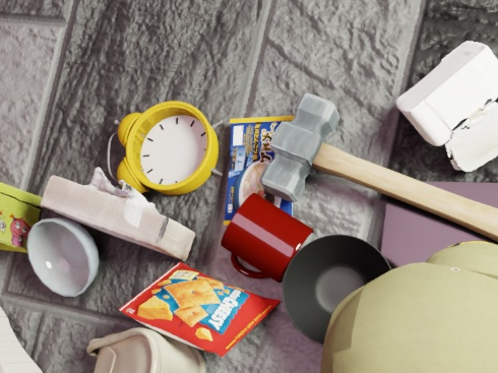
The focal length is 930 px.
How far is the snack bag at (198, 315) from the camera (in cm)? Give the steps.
Endpoints: (119, 309), (278, 300)
Actual size ≈ 18.8 cm
Size in the image = √((278 - 119)² + (309 - 300)²) = 159 px
Distance from the camera = focal length × actual size / size in the image = 930 × 18.8 / 159 = 110.0 cm
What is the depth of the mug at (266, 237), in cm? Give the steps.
Endpoints: (230, 221), (291, 260)
Actual size ≈ 8.5 cm
Size in the image = √((291 - 230)² + (260 - 221)²) = 72 px
Distance from the camera = focal length × actual size / size in the image = 930 × 8.5 / 72 = 109.8 cm
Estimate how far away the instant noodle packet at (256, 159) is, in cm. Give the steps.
Endpoints: (230, 119), (231, 219)
Actual size ≈ 12.1 cm
Size in the image = √((231 - 230)² + (219 - 119)²) = 100 px
Distance from the camera = focal length × actual size / size in the image = 930 × 12.1 / 100 = 112.5 cm
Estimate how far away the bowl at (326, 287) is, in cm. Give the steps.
Endpoints: (367, 242), (293, 323)
Actual size ≈ 12.4 cm
Size in the image = √((367 - 293)² + (323 - 242)²) = 110 px
Distance from the camera = focal length × actual size / size in the image = 930 × 12.4 / 110 = 104.8 cm
